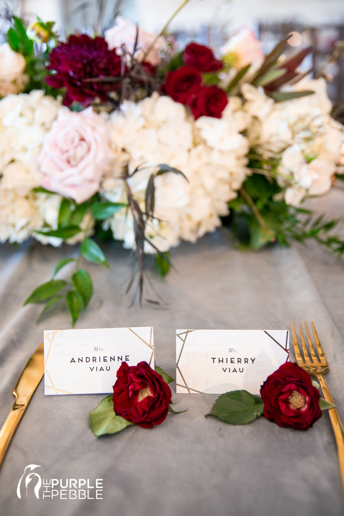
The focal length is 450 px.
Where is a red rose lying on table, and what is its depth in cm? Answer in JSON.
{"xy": [141, 395], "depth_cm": 31.7}
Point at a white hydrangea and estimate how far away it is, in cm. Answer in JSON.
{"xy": [184, 153], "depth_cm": 49.9}
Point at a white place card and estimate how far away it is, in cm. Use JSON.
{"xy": [228, 358], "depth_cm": 35.0}
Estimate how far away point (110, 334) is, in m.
0.354
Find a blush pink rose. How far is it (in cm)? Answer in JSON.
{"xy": [75, 154], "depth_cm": 45.6}
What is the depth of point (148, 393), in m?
0.317
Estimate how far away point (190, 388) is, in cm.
35.7
